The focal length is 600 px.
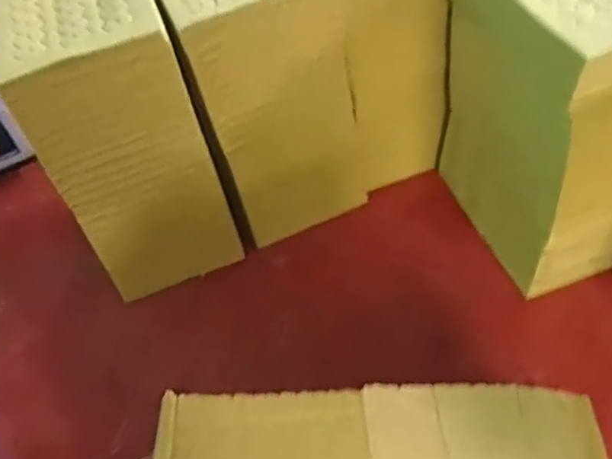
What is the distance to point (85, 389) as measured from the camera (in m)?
0.487

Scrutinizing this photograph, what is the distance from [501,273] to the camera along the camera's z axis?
0.529 metres

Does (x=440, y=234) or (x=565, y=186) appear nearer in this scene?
(x=565, y=186)

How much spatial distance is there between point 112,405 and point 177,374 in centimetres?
5.7

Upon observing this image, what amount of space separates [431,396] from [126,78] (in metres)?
0.296

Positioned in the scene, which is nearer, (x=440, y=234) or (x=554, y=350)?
(x=554, y=350)

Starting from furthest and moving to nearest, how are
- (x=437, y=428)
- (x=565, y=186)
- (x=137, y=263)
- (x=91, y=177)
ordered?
(x=137, y=263) → (x=91, y=177) → (x=565, y=186) → (x=437, y=428)

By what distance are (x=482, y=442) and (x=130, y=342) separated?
1.027 feet

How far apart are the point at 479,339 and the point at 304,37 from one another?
28.2cm

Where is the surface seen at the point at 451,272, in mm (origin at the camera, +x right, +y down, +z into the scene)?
(130, 38, 536)

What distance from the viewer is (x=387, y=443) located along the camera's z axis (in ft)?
1.117

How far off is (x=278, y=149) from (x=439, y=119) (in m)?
0.155

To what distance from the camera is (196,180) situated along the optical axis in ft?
1.646

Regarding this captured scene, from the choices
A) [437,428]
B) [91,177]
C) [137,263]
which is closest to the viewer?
[437,428]

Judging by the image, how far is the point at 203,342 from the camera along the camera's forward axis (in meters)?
0.521

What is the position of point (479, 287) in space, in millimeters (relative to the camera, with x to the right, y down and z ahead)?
(151, 51, 525)

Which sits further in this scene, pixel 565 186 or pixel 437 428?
pixel 565 186

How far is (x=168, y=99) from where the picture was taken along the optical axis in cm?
45.0

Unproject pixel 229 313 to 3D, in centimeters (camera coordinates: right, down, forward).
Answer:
(-6.8, 7.5, 53.3)

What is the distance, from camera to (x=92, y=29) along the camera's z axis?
427 mm

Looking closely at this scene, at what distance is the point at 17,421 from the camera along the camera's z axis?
0.470 metres

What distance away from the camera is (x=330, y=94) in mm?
504

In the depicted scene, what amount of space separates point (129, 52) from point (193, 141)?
0.089m
